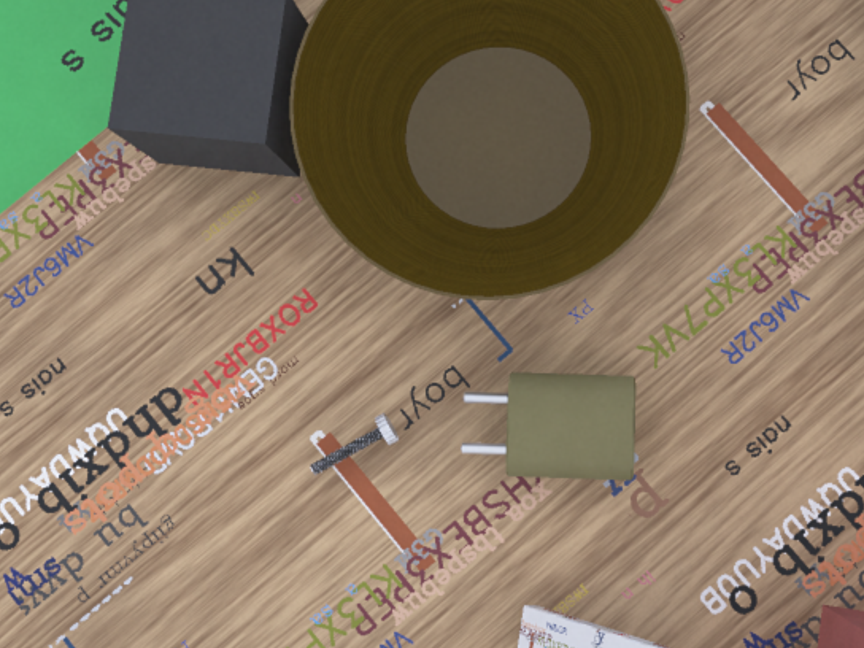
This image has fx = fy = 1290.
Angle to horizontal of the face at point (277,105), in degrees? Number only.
89

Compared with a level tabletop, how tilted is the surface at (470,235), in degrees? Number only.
52

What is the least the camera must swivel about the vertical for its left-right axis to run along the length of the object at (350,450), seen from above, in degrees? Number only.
28

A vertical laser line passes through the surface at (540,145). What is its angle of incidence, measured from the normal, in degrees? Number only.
0

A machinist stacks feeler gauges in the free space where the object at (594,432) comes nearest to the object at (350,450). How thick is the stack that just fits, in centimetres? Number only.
2.5

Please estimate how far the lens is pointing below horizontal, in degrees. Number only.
81

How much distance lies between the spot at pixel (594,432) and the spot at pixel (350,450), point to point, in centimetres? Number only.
9.3

